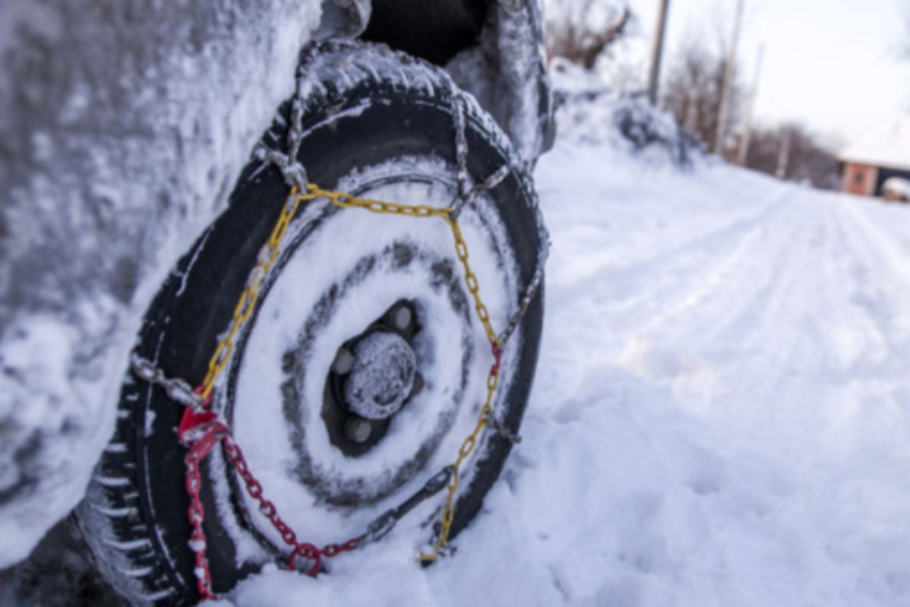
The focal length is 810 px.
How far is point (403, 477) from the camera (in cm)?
90.2
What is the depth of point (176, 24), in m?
0.533
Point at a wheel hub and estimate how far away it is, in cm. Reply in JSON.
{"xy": [371, 380], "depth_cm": 82.0}
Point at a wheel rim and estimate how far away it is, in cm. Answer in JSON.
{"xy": [353, 310], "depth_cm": 79.7}
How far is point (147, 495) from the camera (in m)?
0.645
